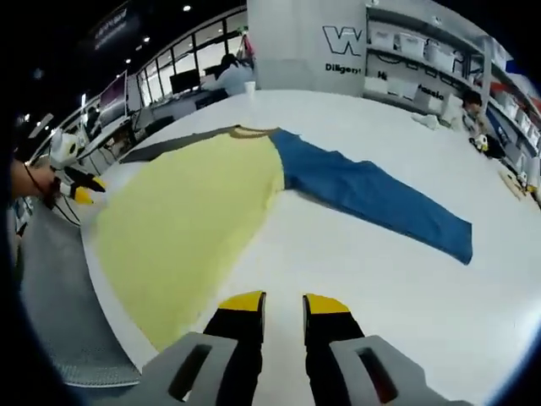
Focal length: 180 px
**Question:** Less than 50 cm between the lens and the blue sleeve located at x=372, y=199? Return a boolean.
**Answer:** True

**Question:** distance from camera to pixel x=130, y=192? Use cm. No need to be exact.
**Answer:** 28 cm.

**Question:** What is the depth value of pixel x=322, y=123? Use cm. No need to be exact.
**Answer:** 42 cm.

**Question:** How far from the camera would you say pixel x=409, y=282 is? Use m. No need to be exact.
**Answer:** 0.13 m.

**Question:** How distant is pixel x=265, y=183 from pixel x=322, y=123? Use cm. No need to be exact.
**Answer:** 29 cm.

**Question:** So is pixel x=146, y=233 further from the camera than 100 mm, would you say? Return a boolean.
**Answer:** True

